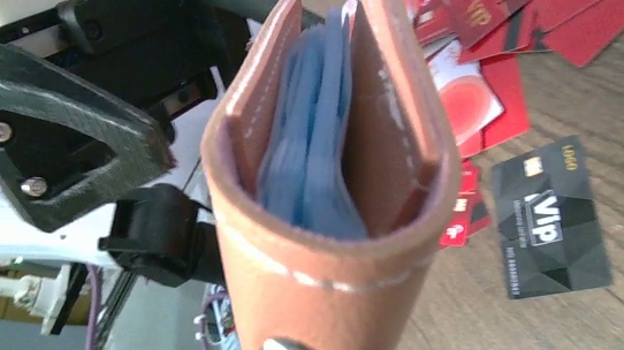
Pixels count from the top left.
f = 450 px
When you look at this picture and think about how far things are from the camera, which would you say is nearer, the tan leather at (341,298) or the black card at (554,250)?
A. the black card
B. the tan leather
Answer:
B.
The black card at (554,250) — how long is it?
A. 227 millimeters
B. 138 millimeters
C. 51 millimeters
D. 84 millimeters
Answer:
D.
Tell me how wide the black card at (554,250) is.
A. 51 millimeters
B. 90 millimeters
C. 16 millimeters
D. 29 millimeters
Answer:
A.
